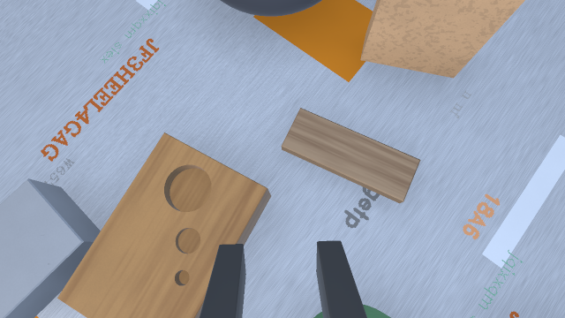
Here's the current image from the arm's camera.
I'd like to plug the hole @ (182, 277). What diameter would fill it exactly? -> Roughly 0.8 centimeters
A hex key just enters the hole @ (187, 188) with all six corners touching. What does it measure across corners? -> Roughly 2.8 centimeters
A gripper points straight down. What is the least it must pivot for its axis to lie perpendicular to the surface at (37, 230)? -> Roughly 0 deg
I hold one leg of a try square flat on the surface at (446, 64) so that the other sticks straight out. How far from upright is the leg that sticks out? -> Roughly 90 deg
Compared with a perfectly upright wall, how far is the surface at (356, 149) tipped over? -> Roughly 90 deg
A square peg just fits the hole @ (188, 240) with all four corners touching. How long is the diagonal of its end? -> Roughly 1.4 centimeters
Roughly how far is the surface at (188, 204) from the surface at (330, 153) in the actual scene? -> Roughly 9.6 centimeters
